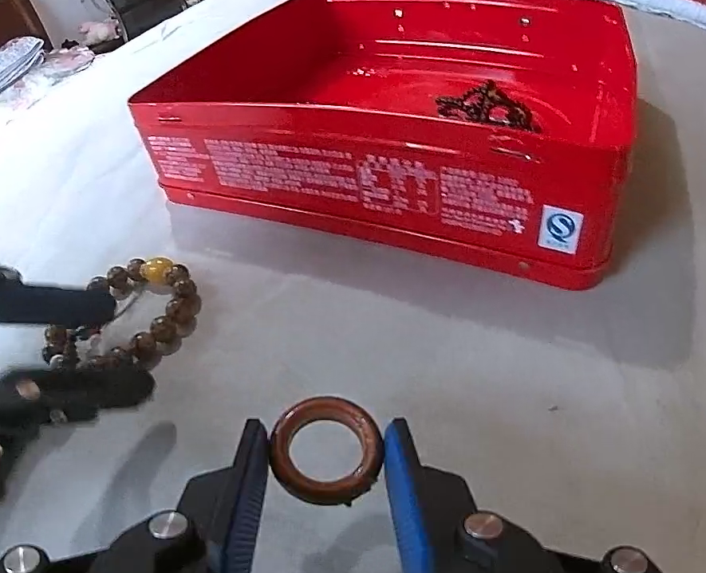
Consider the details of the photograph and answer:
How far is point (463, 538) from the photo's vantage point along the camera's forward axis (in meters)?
0.073

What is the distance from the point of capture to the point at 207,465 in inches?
6.07

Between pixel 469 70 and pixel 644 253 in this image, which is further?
pixel 469 70

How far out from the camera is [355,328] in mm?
188

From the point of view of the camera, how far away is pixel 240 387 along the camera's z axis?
0.176 metres

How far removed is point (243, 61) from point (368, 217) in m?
0.179

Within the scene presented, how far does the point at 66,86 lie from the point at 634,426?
68.2cm

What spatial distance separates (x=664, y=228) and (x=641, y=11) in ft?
1.604

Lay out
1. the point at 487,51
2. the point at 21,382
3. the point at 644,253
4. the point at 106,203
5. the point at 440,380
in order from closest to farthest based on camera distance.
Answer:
the point at 21,382
the point at 440,380
the point at 644,253
the point at 106,203
the point at 487,51

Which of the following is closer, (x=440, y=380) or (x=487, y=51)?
(x=440, y=380)

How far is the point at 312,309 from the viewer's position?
198 mm

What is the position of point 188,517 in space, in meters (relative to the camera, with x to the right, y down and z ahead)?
(-0.029, 0.041, 0.076)

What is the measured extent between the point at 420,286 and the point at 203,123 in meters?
0.125

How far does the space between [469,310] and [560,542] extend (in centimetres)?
9.4

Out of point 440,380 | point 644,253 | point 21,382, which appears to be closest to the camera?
point 21,382

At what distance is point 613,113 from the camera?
275 millimetres

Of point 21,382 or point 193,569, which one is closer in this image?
point 193,569

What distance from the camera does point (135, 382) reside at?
0.154 metres

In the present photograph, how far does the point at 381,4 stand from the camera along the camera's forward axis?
13.78 inches

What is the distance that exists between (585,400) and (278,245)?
0.493 feet

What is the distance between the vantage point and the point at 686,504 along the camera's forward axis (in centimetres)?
12.0

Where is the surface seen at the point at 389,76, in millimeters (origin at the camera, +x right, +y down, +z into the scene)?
(30, -162, 354)

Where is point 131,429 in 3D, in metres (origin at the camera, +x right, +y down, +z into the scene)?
(-0.084, 0.054, 0.167)
